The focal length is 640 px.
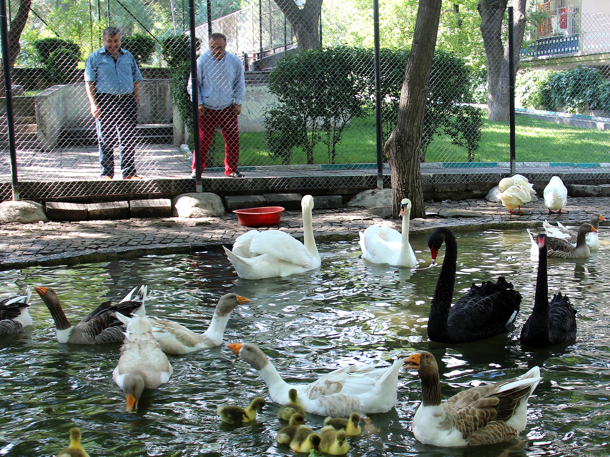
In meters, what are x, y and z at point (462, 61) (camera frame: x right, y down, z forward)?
(3.37, -3.57, 13.73)

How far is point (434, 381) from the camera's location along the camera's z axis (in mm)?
3823

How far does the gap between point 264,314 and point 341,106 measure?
7599 mm

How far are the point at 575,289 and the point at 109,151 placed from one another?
813 cm

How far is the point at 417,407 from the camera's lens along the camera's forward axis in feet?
14.1

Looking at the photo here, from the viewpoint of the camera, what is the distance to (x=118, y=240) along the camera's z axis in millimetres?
9053

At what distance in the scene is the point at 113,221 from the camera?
1062 cm

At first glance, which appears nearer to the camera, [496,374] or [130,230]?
[496,374]

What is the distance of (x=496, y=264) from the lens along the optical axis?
7912mm

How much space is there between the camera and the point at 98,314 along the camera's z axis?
5.51m

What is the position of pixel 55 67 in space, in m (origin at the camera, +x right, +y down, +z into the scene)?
(-8.17, -5.28, 20.78)

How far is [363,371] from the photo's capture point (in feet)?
14.2

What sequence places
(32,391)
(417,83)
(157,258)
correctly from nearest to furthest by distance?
(32,391)
(157,258)
(417,83)

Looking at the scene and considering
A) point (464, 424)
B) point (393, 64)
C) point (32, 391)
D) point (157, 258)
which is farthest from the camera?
point (393, 64)

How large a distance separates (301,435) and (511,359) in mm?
2147

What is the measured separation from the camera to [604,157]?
56.1ft

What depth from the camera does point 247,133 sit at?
16610 mm

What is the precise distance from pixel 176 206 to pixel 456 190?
5.42 meters

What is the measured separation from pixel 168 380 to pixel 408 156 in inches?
266

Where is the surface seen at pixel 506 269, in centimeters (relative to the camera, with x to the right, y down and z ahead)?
(241, 49, 766)

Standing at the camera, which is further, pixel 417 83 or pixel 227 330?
pixel 417 83

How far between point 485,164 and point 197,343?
10.1 m

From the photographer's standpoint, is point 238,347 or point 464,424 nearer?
point 464,424
